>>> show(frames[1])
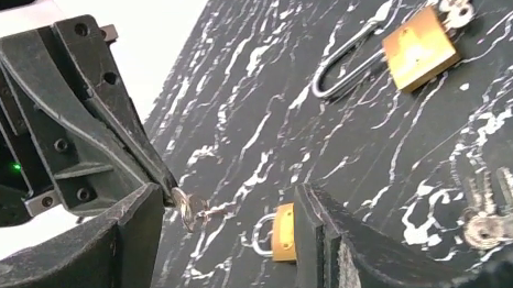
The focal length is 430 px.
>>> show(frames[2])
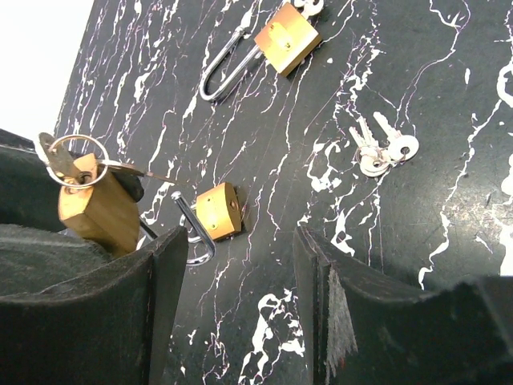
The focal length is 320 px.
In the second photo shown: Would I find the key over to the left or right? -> right
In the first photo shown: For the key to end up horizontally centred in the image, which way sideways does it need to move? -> left
